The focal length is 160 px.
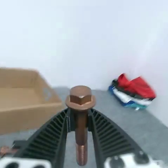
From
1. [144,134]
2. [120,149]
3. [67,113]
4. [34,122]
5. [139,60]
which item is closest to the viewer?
[120,149]

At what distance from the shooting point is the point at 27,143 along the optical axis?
87mm

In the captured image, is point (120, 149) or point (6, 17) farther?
point (6, 17)

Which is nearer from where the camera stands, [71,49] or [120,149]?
[120,149]

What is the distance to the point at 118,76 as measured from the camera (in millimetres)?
757

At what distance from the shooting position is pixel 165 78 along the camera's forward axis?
674mm

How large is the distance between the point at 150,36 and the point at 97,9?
31.6cm

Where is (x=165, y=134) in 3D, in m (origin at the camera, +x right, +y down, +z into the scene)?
(0.324, 0.201, 0.634)

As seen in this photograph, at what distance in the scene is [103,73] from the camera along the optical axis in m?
0.696

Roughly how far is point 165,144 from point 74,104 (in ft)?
1.922

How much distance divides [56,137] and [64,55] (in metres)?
0.478

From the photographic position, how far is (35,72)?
458mm

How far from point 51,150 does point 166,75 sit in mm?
693

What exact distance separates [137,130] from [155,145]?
0.075 metres

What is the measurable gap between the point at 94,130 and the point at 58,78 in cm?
50.5

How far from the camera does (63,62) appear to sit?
565 mm

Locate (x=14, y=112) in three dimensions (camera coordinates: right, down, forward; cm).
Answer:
(-13.3, 5.5, 30.9)

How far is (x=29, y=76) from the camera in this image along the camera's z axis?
1.485 feet

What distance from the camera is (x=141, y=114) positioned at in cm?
67.5

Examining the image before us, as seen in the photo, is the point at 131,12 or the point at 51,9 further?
the point at 131,12

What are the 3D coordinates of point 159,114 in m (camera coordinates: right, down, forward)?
(0.333, 0.135, 0.702)

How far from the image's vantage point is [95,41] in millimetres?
579

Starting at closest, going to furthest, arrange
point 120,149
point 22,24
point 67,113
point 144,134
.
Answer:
1. point 120,149
2. point 67,113
3. point 22,24
4. point 144,134
